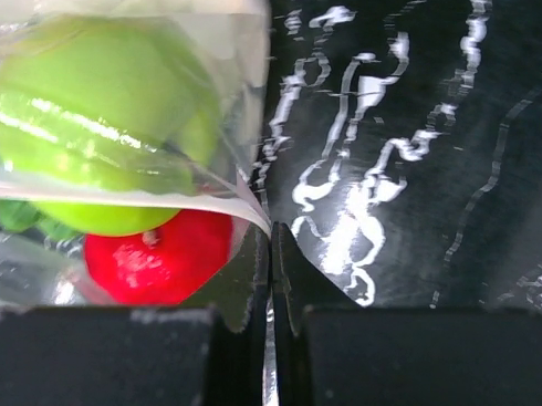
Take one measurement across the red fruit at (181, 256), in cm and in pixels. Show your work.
Actual size: about 7.0 cm
Endpoints: (93, 279), (230, 244)
Size in pixels = sqrt((230 - 93)^2 + (279 - 244)^2) = 141 px
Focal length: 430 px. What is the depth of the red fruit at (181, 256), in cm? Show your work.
Depth = focal length * actual size / size in pixels = 430 * 7.0 / 141 = 21.3 cm
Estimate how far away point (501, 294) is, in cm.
26.9
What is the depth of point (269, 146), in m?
0.283
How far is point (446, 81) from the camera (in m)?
0.248
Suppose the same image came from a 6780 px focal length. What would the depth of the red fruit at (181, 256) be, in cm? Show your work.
Depth = focal length * actual size / size in pixels = 6780 * 7.0 / 141 = 336.6 cm
